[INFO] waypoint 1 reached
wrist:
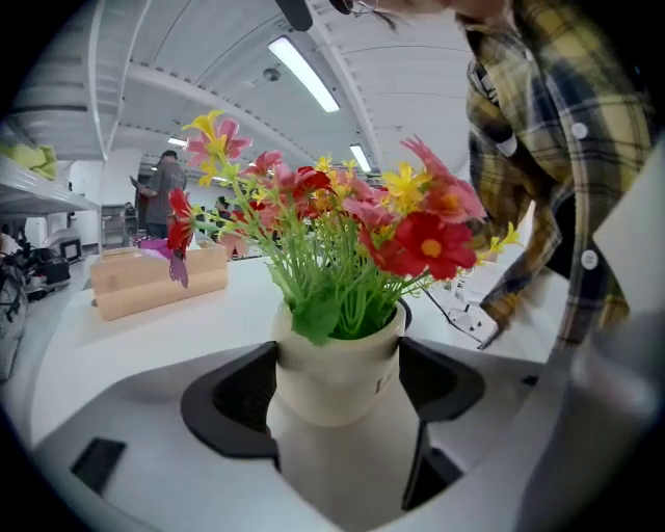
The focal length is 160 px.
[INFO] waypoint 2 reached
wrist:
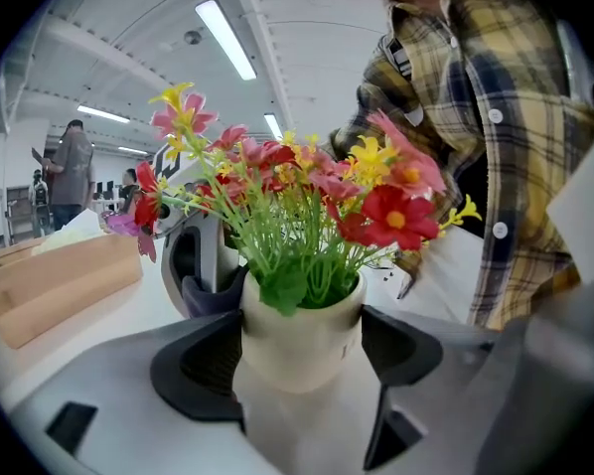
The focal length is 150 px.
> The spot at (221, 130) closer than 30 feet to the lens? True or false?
True
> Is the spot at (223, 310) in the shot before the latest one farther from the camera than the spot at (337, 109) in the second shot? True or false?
False
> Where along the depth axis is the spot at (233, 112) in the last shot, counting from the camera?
9.0 feet
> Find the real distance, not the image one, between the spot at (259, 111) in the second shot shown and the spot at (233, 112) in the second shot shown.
2.1 feet
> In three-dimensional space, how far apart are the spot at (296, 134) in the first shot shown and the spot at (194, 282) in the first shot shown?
12.7 feet
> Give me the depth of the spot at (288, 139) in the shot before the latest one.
9.8 feet
